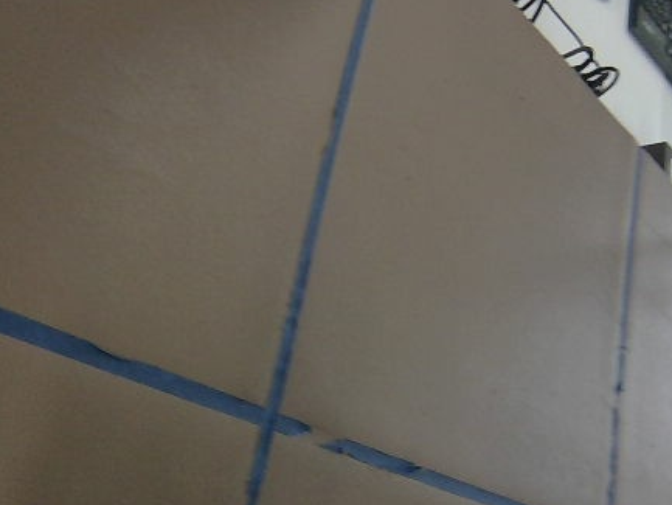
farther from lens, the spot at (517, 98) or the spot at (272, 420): The spot at (517, 98)
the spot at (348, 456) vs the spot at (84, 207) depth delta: 0.102 m
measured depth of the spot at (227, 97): 0.397 m
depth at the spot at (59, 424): 0.315 m
